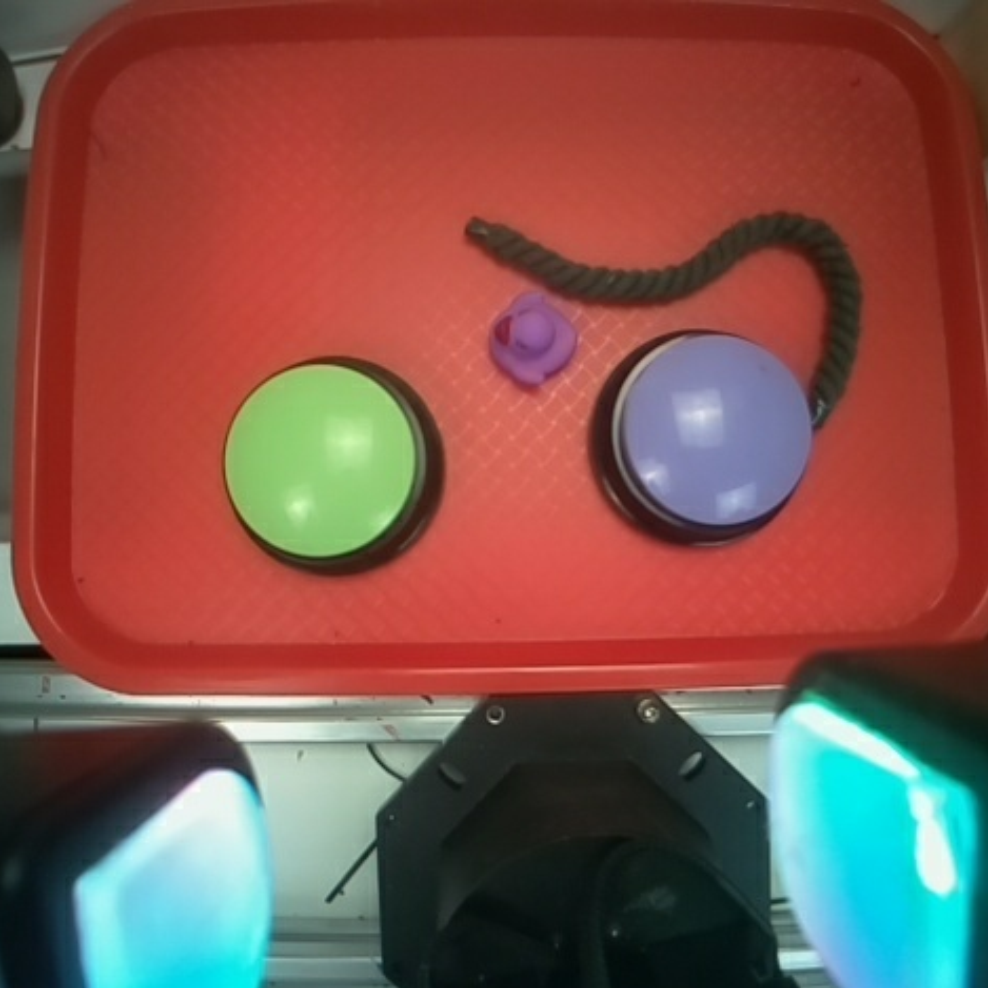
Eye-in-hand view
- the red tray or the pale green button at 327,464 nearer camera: The pale green button.
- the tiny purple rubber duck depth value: 26.3 cm.
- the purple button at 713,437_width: 7.4 cm.
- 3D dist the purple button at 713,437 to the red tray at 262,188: 21.5 cm.
